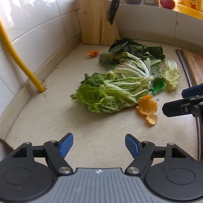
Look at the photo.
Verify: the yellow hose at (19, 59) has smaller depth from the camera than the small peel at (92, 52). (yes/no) yes
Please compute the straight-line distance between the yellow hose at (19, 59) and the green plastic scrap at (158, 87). 36.0 cm
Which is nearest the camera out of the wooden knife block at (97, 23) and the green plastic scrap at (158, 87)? the green plastic scrap
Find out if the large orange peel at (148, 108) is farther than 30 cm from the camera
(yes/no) no
